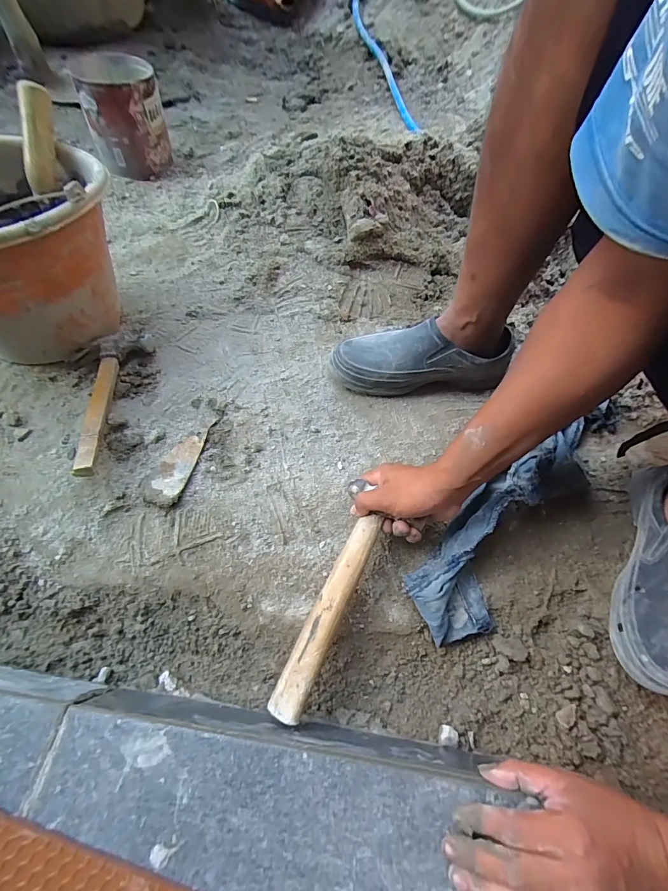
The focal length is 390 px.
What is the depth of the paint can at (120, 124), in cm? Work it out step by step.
Endpoints: (106, 52), (144, 180)
True size ≈ 28.2 cm
Size in the image = √((144 − 106)² + (180 − 52)²) = 134 px
Depth = focal length × true size / size in the image = 390 × 28.2 / 134 = 82.1 cm
